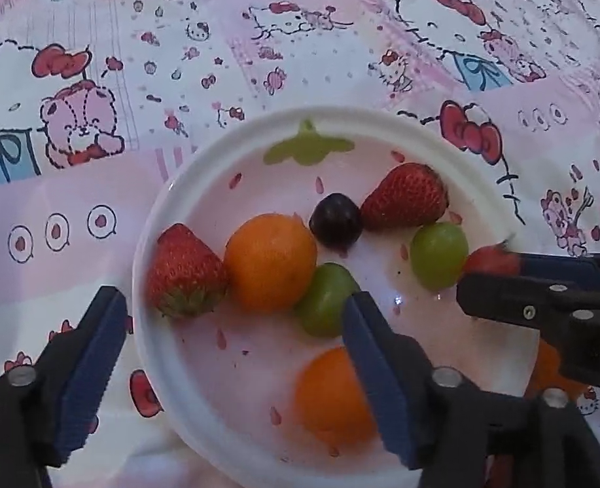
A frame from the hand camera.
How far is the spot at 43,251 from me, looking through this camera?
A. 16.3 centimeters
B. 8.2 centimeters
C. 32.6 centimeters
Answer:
A
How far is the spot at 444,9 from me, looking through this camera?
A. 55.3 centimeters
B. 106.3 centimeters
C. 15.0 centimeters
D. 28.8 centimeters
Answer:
D
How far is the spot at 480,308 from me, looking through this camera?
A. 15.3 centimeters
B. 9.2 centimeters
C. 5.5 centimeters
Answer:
A
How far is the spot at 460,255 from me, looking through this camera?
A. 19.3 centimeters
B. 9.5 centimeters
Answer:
A
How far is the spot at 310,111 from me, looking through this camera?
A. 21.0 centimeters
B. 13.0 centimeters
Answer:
A
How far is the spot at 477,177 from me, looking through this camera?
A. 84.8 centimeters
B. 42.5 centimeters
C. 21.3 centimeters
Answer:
C
